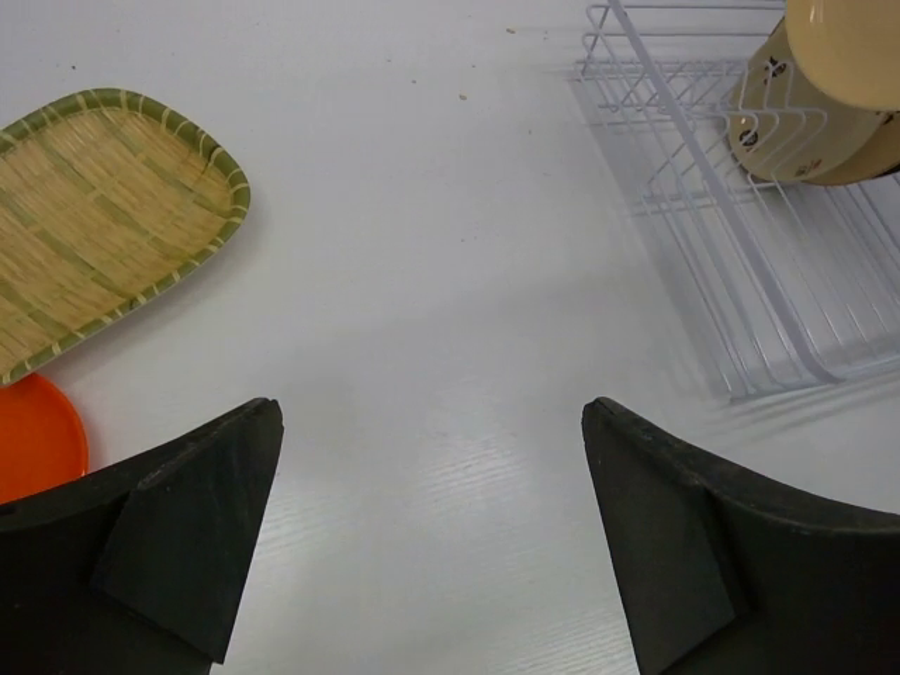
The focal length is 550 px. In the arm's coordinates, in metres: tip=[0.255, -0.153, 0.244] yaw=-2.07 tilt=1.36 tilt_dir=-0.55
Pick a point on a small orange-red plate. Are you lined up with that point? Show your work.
Small orange-red plate: pixel (42, 432)
Where the gripper would land if it went straight down: (368, 529)
Gap right in the picture ≈ -0.199 m
Gap up in the picture ≈ 0.048 m
Picture right, in the arm's axes = (cos(yaw), sin(yaw)) = (cos(-2.07), sin(-2.07)) = (-0.479, -0.878)
Picture up, in the arm's axes = (-sin(yaw), cos(yaw)) = (0.878, -0.479)
Move = gap right · picture right + gap up · picture up = -0.199 · (-0.479, -0.878) + 0.048 · (0.878, -0.479) = (0.137, 0.152) m
Target = tip + move = (0.255, -0.153) + (0.137, 0.152) = (0.392, -0.001) m
Length of the move = √(0.137² + 0.152²) = 0.205 m
Lined up (within 0.02 m)? 0.205 ≥ 0.02, so no
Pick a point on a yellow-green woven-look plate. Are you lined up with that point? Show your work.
Yellow-green woven-look plate: pixel (120, 196)
Where the gripper would land if it went straight down: (368, 529)
Gap right in the picture ≈ -0.198 m
Gap up in the picture ≈ 0.225 m
Picture right, in the arm's axes = (cos(yaw), sin(yaw)) = (cos(-2.07), sin(-2.07)) = (-0.479, -0.878)
Picture up, in the arm's axes = (-sin(yaw), cos(yaw)) = (0.878, -0.479)
Move = gap right · picture right + gap up · picture up = -0.198 · (-0.479, -0.878) + 0.225 · (0.878, -0.479) = (0.292, 0.066) m
Target = tip + move = (0.255, -0.153) + (0.292, 0.066) = (0.547, -0.087) m
Length of the move = √(0.292² + 0.066²) = 0.299 m
Lined up (within 0.02 m)? 0.299 ≥ 0.02, so no
